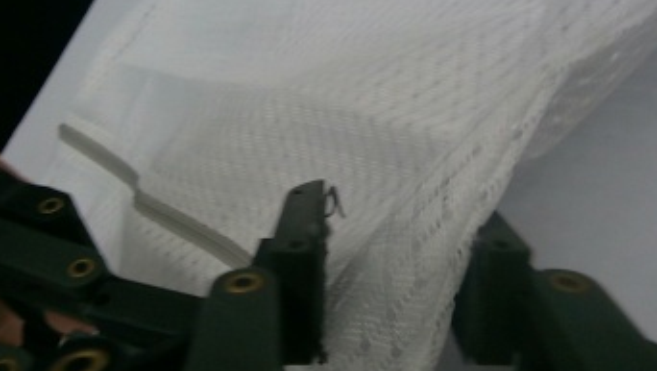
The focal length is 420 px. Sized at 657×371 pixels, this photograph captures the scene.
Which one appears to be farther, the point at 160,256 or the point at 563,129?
the point at 160,256

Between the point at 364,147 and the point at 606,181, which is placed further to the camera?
the point at 364,147

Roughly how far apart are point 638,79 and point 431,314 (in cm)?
7.2

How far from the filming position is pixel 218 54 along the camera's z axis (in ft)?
0.829

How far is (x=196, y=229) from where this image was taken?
0.178 meters

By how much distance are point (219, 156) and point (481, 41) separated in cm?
12.1

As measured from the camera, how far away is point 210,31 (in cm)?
27.1

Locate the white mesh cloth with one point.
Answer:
[400, 104]

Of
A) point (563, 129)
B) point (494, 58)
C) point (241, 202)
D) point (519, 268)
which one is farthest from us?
point (241, 202)

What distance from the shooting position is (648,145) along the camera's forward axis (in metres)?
0.105

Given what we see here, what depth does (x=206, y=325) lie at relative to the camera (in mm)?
61

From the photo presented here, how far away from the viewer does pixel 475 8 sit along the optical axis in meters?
0.157

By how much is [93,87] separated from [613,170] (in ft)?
1.181

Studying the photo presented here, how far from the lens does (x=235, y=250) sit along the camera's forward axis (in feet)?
0.535

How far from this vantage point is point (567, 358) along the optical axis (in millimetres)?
54

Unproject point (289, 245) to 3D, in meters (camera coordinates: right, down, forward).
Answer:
(-0.007, 0.011, 0.077)

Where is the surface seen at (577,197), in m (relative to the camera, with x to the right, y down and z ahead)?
(0.068, 0.003, 0.111)

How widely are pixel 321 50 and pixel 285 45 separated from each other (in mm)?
32
